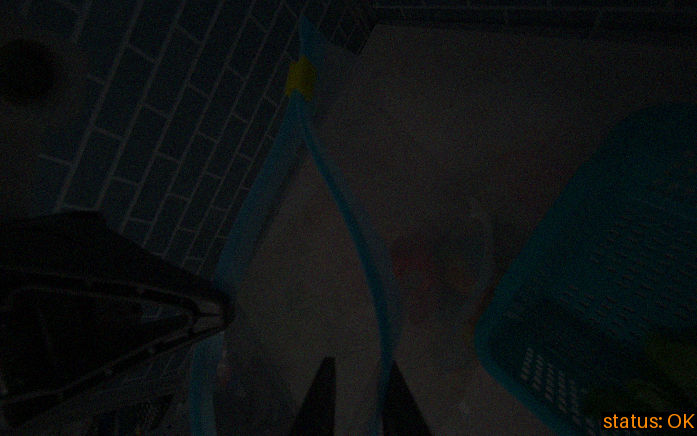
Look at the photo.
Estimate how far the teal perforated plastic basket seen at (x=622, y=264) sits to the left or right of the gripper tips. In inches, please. right by 11.8
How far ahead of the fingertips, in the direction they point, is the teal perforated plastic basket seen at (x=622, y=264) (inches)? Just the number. 6.4
